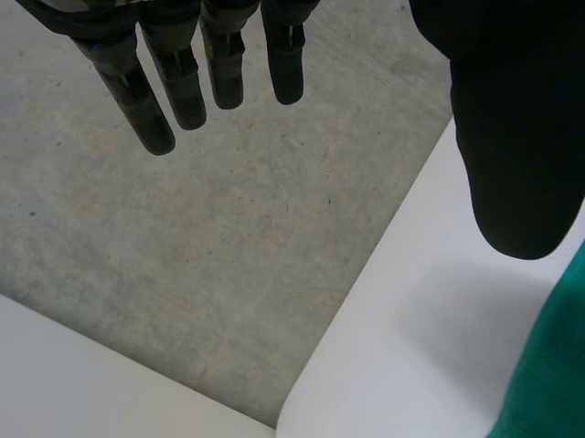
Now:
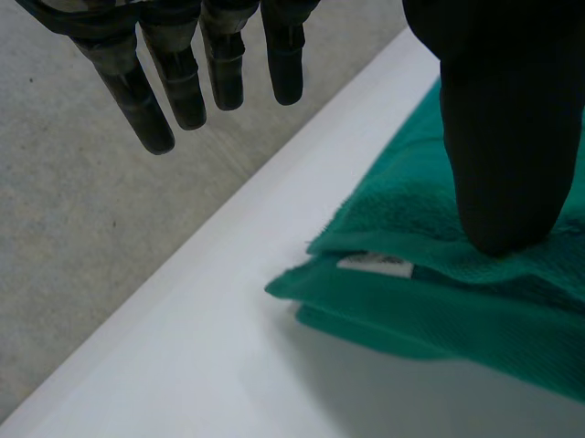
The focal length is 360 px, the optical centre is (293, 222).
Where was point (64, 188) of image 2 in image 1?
[279, 177]
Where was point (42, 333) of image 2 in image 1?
[293, 320]
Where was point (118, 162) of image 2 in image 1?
[319, 139]
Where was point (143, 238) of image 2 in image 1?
[360, 209]
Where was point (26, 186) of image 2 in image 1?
[249, 184]
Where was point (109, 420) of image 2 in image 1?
[453, 381]
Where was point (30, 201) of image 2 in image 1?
[255, 197]
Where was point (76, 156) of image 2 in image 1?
[281, 143]
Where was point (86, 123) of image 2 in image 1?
[282, 109]
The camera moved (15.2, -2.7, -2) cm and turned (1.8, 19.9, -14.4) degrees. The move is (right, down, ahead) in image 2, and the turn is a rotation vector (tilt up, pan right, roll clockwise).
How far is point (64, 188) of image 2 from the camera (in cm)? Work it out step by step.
Same point in image 1: (279, 177)
Lens distortion: small
Without the rotation = (279, 177) rotated by (-1.8, -19.9, 14.4) degrees = (160, 167)
Shift in x = 160 − 64 = 96 px
Pixels from centre = 160 − 293 = -133 px
Depth = (focal length × move right − pixels from centre × move ahead) / shift = (360 × 15.2 − (-133) × (-2)) / 96 = (5472 − 266) / 96 = 5206 / 96 = 54.2 cm
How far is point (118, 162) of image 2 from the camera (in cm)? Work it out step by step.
Same point in image 1: (319, 139)
Lens distortion: small
Without the rotation = (319, 139) rotated by (-1.8, -19.9, 14.4) degrees = (212, 142)
Shift in x = 212 − 118 = 94 px
Pixels from centre = 212 − 293 = -81 px
Depth = (focal length × move right − pixels from centre × move ahead) / shift = (360 × 15.2 − (-81) × (-2)) / 94 = (5472 − 162) / 94 = 5310 / 94 = 56.5 cm
